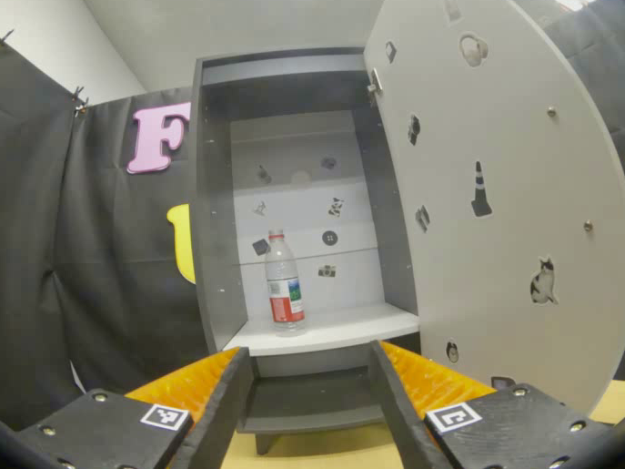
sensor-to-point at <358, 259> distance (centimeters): 75.8
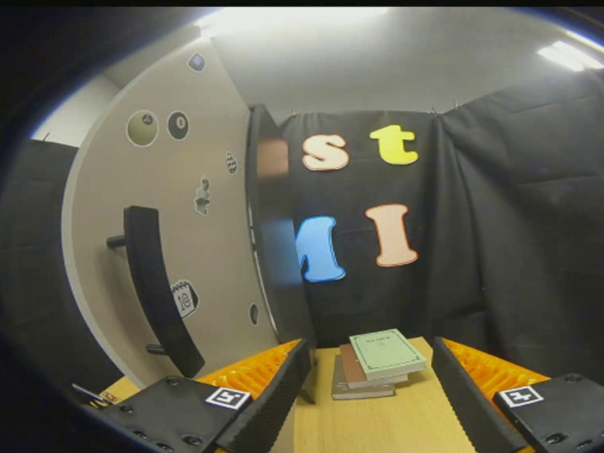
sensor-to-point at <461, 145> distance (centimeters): 91.3
